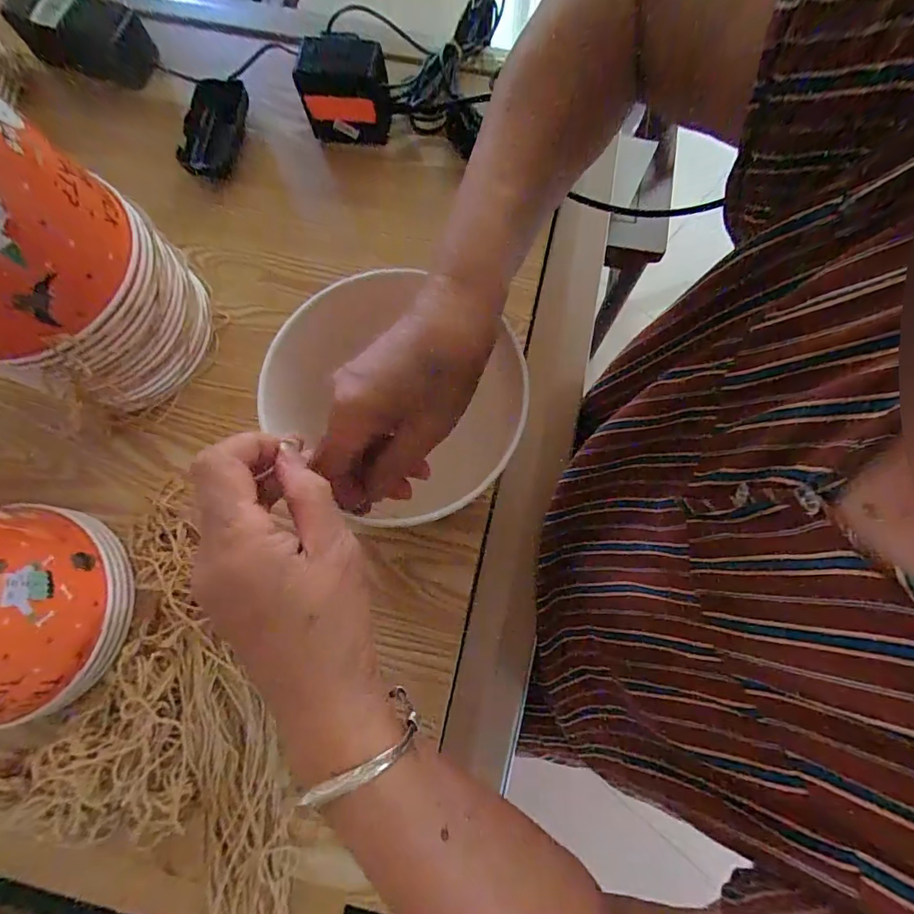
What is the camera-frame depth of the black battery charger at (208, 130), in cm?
48.3
